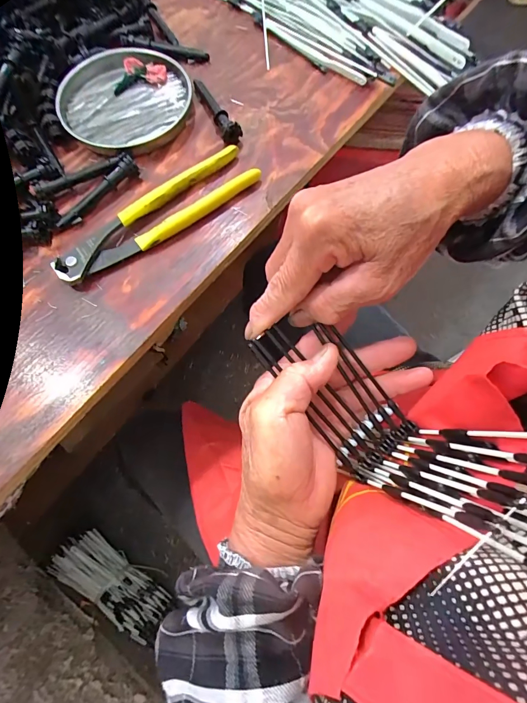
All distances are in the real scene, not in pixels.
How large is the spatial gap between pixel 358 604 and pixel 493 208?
21.8cm

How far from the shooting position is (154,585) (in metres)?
0.823

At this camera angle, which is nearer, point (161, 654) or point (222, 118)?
point (161, 654)

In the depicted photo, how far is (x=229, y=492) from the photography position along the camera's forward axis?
420 mm

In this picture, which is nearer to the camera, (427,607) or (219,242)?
(427,607)

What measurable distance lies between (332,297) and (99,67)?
377 mm

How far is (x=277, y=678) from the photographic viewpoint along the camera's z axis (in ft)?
0.524

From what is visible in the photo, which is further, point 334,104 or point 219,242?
point 334,104

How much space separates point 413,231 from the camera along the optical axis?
174mm

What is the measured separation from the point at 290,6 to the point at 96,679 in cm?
118.9

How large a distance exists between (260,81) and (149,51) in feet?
0.404

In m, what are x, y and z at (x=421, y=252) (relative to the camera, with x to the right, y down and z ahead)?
(0.085, -0.053, 0.183)

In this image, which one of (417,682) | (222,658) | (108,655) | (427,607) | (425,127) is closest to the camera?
(417,682)

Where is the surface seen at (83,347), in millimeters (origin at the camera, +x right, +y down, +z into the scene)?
(-154, -3, 289)

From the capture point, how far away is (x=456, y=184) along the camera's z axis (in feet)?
0.572

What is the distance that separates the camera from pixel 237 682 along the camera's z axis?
0.526 ft

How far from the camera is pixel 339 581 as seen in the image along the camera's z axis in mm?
146

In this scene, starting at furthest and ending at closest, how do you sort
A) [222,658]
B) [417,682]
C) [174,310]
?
[174,310]
[222,658]
[417,682]

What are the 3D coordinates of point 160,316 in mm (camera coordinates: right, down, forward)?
(-89, -30, 294)

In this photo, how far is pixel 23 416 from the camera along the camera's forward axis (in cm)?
27.1

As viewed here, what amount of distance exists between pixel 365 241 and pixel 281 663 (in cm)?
21.1

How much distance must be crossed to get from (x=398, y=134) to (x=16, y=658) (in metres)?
1.223

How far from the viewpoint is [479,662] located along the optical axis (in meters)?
0.098
